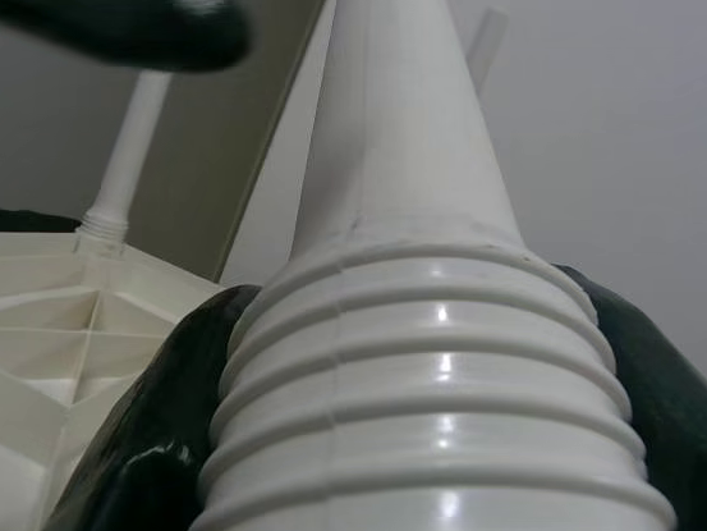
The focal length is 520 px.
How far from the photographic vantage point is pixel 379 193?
0.225 feet

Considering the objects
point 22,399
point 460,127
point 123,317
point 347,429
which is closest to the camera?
point 347,429

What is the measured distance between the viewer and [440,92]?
0.088 meters

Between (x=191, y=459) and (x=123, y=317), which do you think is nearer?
(x=191, y=459)

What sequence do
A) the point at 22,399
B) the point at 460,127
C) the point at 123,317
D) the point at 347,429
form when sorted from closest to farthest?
the point at 347,429, the point at 460,127, the point at 22,399, the point at 123,317

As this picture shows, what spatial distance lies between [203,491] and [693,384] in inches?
2.35

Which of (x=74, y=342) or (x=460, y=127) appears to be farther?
(x=74, y=342)

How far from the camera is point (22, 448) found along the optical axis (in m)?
0.246

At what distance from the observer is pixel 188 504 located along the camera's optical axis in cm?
6.1

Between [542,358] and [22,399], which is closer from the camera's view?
[542,358]

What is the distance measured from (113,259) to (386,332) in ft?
1.754

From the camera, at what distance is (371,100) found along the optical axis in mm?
86

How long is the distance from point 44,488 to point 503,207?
0.242 meters

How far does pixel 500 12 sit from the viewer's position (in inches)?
22.73

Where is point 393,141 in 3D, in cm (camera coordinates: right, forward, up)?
(0.6, 7.6, 1.8)

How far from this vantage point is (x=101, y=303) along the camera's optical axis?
0.439m

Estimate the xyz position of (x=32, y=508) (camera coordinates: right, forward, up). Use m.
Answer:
(-0.131, 0.214, -0.099)

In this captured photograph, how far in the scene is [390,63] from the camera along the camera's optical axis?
0.306 feet

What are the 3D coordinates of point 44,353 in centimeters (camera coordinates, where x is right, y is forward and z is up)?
(-19.8, 32.9, -5.6)

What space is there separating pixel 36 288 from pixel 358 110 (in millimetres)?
431

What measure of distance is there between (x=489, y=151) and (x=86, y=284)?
1.562 feet

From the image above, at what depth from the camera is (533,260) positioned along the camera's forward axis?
6.3cm
